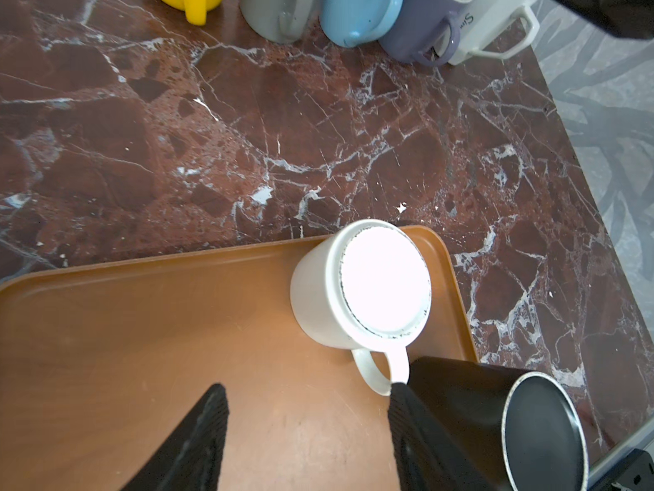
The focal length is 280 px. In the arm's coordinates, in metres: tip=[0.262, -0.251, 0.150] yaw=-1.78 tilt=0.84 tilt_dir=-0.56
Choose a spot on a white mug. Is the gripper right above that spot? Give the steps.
White mug: pixel (360, 289)
Where the gripper would land: (240, 366)
Error right in the picture ≈ 0.059 m
Error up in the picture ≈ 0.046 m
Picture right, in the arm's axes = (cos(yaw), sin(yaw)) = (cos(-1.78), sin(-1.78)) = (-0.208, -0.978)
Picture up, in the arm's axes = (-sin(yaw), cos(yaw)) = (0.978, -0.208)
Move = error right × picture right + error up × picture up = 0.059 × (-0.208, -0.978) + 0.046 × (0.978, -0.208) = (0.033, -0.067) m
Target = tip + move = (0.262, -0.251) + (0.033, -0.067) = (0.295, -0.318) m
Distance to move = √(0.033² + (-0.067)²) = 0.075 m
Lined up (within 0.02 m)? 0.075 ≥ 0.02, so no
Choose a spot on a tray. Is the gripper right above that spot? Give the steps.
Tray: pixel (83, 337)
Where the gripper would land: (240, 366)
Error right in the picture ≈ -0.104 m
Error up in the picture ≈ 0.021 m
Picture right, in the arm's axes = (cos(yaw), sin(yaw)) = (cos(-1.78), sin(-1.78)) = (-0.208, -0.978)
Picture up, in the arm's axes = (-sin(yaw), cos(yaw)) = (0.978, -0.208)
Move = error right × picture right + error up × picture up = -0.104 × (-0.208, -0.978) + 0.021 × (0.978, -0.208) = (0.042, 0.097) m
Target = tip + move = (0.262, -0.251) + (0.042, 0.097) = (0.304, -0.154) m
Distance to move = √(0.042² + 0.097²) = 0.106 m
Lined up (within 0.02 m)? 0.106 ≥ 0.02, so no
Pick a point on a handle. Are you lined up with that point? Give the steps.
Handle: pixel (398, 363)
Where the gripper would land: (240, 366)
Error right in the picture ≈ 0.092 m
Error up in the picture ≈ 0.003 m
Picture right, in the arm's axes = (cos(yaw), sin(yaw)) = (cos(-1.78), sin(-1.78)) = (-0.208, -0.978)
Picture up, in the arm's axes = (-sin(yaw), cos(yaw)) = (0.978, -0.208)
Move = error right × picture right + error up × picture up = 0.092 × (-0.208, -0.978) + 0.003 × (0.978, -0.208) = (-0.016, -0.091) m
Target = tip + move = (0.262, -0.251) + (-0.016, -0.091) = (0.246, -0.342) m
Distance to move = √((-0.016)² + (-0.091)²) = 0.092 m
Lined up (within 0.02 m)? 0.092 ≥ 0.02, so no
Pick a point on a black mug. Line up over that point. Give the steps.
Black mug: pixel (537, 427)
Where the gripper would land: (240, 366)
Error right in the picture ≈ 0.176 m
Error up in the picture ≈ -0.034 m
Picture right, in the arm's axes = (cos(yaw), sin(yaw)) = (cos(-1.78), sin(-1.78)) = (-0.208, -0.978)
Picture up, in the arm's axes = (-sin(yaw), cos(yaw)) = (0.978, -0.208)
Move = error right × picture right + error up × picture up = 0.176 × (-0.208, -0.978) + (-0.034) × (0.978, -0.208) = (-0.070, -0.165) m
Target = tip + move = (0.262, -0.251) + (-0.070, -0.165) = (0.192, -0.416) m
Distance to move = √((-0.070)² + (-0.165)²) = 0.179 m
Lined up already (within 0.02 m)? 0.179 ≥ 0.02, so no
